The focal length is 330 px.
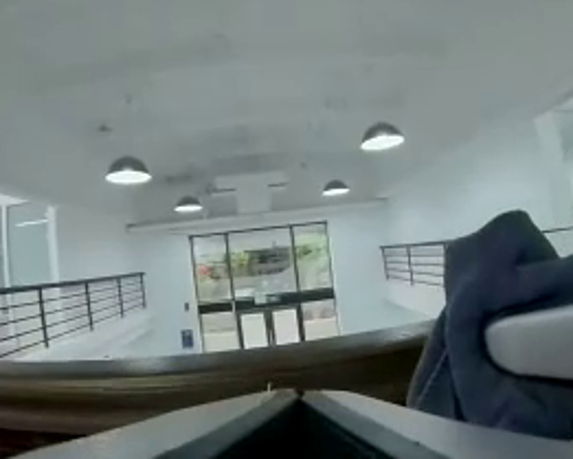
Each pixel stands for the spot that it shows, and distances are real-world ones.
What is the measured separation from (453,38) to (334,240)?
524.9 cm

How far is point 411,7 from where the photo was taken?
3.06 meters

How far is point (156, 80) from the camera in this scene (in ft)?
12.26

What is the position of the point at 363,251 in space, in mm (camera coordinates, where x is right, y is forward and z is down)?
(1869, 7950, 534)

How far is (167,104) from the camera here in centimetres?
429.7

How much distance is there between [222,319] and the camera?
7.82 meters

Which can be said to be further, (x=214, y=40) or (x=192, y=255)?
(x=192, y=255)

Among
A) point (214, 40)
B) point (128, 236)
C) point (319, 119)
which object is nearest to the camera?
point (214, 40)

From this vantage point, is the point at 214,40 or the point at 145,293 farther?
the point at 145,293

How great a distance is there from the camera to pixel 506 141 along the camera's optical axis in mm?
3413

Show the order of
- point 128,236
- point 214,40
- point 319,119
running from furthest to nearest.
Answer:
point 128,236 > point 319,119 > point 214,40

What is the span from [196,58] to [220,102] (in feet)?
3.10

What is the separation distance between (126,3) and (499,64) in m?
3.79

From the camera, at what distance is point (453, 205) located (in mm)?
4782

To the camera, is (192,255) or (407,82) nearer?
(407,82)

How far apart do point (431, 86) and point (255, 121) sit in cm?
263.9

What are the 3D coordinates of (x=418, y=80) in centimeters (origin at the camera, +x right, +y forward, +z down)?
(184.5, 428.3, -211.4)

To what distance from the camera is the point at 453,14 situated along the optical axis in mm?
3121

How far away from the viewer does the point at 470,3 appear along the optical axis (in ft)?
9.63

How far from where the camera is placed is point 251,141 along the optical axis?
18.664 ft

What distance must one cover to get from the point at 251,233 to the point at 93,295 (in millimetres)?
3840

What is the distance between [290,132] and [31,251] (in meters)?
4.61

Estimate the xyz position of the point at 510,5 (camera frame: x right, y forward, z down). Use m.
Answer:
(2.195, 2.547, -2.231)
